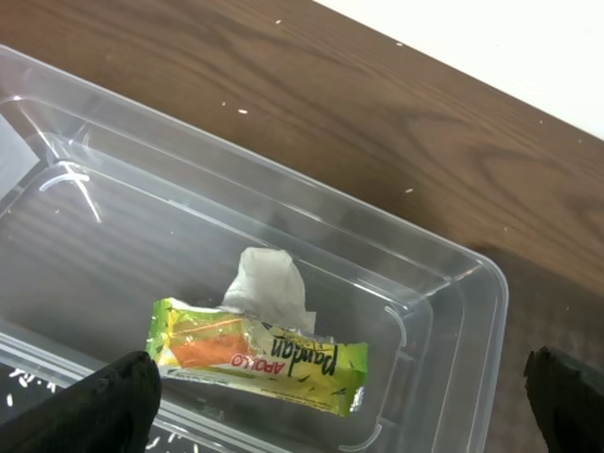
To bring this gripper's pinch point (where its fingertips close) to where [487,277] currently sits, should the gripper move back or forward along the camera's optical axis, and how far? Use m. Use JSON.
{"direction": "forward", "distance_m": 0.127}

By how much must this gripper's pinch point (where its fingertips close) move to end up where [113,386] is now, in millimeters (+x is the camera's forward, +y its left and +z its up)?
(-14, 44, 3)

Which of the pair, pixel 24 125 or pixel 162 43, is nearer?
pixel 24 125

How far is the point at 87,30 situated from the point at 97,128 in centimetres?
18.2

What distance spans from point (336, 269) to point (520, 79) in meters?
0.296

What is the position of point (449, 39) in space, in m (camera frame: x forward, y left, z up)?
(0.413, -0.155, 0.196)

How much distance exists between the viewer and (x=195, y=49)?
0.395 m

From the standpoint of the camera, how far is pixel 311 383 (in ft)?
0.806

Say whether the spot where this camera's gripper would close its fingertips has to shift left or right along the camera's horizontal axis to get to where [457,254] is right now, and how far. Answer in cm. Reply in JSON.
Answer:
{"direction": "right", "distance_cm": 8.1}

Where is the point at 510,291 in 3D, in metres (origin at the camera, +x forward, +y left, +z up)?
(0.328, -0.176, -0.055)

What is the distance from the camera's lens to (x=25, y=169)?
1.009 feet

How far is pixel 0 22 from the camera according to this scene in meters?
0.380

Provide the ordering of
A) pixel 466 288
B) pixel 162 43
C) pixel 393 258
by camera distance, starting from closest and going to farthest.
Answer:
pixel 466 288, pixel 393 258, pixel 162 43

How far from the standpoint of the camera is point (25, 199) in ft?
1.014

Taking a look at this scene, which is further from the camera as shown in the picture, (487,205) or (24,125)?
(487,205)

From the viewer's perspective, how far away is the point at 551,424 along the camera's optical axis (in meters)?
0.081

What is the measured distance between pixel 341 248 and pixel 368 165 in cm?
10.9

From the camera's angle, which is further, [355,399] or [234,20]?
[234,20]

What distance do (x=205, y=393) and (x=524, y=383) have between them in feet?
0.771

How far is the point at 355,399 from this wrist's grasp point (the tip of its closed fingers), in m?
0.175

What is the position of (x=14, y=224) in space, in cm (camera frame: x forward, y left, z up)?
(30.1, 19.8, 0.1)

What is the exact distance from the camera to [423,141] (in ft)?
1.262

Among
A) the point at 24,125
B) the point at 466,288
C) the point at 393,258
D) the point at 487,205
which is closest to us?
the point at 466,288

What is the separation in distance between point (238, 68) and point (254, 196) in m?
0.183

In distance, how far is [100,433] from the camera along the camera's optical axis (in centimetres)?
7.8

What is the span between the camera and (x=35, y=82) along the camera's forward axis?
0.825 feet

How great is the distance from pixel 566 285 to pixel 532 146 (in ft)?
0.488
